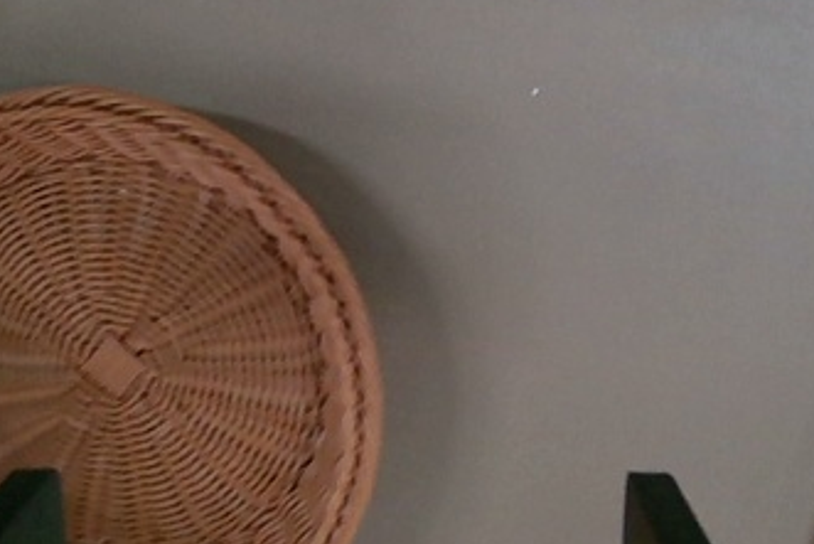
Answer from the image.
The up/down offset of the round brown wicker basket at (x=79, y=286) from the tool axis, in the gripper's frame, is 2.3 inches down.
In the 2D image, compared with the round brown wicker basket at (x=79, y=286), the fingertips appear lower.
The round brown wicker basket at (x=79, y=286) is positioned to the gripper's left.
